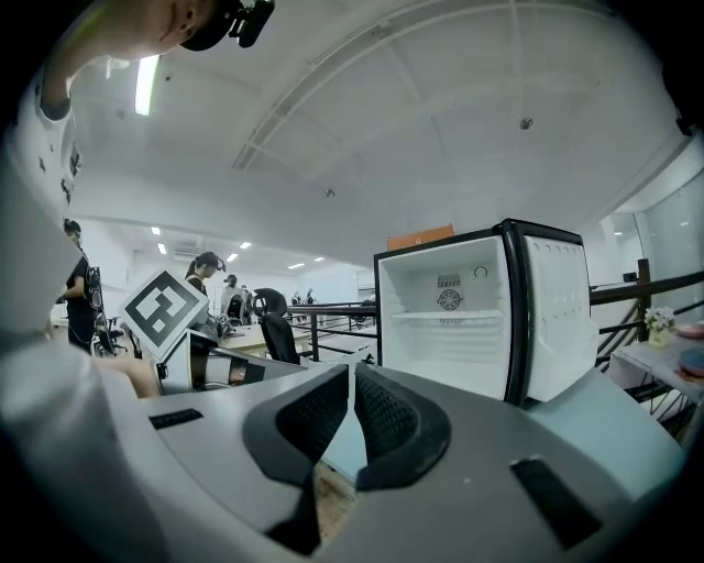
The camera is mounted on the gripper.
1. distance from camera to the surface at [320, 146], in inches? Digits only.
87.0
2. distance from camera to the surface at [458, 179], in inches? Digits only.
110.5
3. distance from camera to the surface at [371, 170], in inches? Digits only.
110.4
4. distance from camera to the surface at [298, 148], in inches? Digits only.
85.8
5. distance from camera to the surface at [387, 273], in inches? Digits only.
22.7
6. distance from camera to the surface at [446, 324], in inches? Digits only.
22.5
